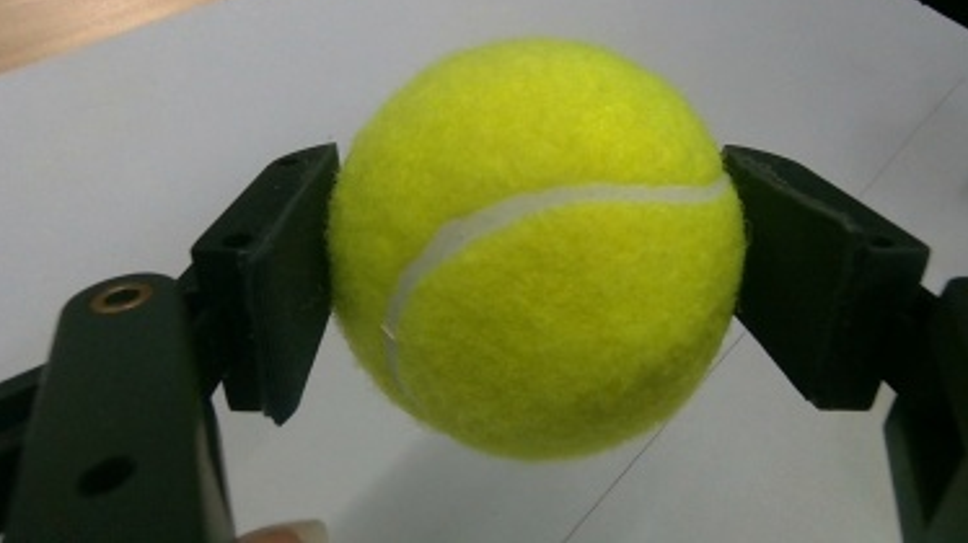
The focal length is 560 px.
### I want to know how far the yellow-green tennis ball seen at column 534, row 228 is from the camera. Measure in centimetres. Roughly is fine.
Roughly 8 centimeters

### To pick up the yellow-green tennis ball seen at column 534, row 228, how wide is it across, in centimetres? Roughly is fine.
Roughly 7 centimeters

